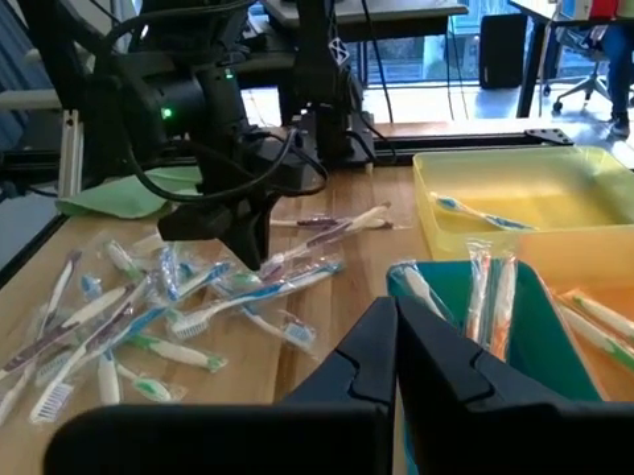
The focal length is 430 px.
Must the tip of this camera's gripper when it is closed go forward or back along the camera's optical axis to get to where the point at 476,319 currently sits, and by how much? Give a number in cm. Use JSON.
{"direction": "forward", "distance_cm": 21.0}

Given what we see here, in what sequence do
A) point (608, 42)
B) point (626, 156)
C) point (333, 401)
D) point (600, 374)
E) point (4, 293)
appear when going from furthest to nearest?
point (608, 42) > point (626, 156) > point (4, 293) > point (600, 374) > point (333, 401)

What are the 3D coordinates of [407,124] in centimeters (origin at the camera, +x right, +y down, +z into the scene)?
(17.2, -21.4, 79.6)

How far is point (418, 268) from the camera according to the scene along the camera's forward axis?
36.3 cm

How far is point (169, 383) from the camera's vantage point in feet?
1.211

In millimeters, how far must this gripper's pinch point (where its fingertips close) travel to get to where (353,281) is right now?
348

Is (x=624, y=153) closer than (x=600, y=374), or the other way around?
(x=600, y=374)

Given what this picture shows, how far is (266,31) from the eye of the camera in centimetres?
110.1

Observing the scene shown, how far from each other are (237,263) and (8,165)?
497 mm

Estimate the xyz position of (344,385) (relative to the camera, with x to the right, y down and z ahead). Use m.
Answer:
(0.004, 0.021, 0.061)

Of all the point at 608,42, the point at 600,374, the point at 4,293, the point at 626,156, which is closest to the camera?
the point at 600,374

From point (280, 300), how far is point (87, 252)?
25.2 centimetres

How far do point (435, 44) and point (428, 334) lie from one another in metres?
3.820

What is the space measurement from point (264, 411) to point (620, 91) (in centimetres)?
356.9

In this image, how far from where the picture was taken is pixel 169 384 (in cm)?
36.8

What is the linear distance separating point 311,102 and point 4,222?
89.79 inches

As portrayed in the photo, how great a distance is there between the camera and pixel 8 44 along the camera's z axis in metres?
2.485

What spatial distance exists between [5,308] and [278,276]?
0.275 m

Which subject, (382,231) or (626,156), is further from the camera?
(626,156)

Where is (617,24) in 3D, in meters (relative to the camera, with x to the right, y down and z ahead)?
(1.441, -1.027, 1.899)

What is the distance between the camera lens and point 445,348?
0.237 feet

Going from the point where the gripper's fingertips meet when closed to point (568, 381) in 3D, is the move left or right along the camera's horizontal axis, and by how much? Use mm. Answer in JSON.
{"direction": "right", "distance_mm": 150}

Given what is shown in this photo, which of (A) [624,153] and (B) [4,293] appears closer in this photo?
(B) [4,293]

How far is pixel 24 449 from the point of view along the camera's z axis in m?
0.333

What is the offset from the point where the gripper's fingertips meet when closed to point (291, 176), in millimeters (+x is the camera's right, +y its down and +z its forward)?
(-43, -72, 272)

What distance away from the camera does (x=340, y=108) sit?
62.8cm

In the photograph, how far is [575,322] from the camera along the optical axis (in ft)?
1.207
